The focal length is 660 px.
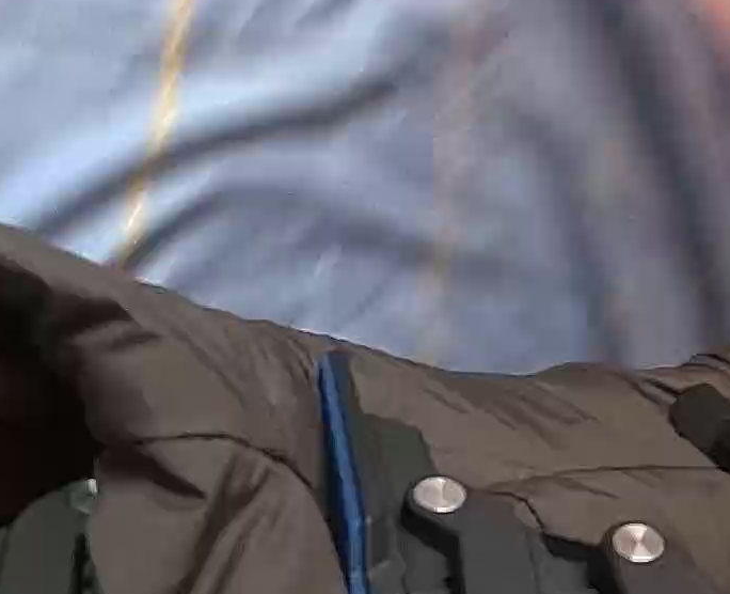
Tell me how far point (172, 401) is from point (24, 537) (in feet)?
0.090

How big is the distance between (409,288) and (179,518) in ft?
1.017

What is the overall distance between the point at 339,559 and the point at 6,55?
26.5 cm

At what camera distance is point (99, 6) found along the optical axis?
26.7 centimetres

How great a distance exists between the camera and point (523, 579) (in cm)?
7.0

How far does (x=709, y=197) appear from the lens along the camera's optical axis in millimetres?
605

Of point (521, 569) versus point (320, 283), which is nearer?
point (521, 569)

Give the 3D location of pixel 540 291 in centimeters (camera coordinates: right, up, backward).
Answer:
(12.2, 0.2, -44.6)

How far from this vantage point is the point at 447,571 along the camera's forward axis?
7.6 cm

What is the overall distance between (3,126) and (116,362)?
0.713ft

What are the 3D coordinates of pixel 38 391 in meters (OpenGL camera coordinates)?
(-0.054, -0.017, -0.100)

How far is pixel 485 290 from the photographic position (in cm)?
41.4

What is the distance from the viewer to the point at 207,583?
0.070 m

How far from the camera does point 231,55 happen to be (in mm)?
309

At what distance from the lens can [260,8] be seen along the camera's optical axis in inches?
12.44

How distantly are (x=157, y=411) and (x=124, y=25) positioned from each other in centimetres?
25.3

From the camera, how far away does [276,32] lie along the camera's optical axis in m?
0.322

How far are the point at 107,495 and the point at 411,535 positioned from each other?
39mm

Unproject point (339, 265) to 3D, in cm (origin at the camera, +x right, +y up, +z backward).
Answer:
(-1.3, 1.7, -35.2)
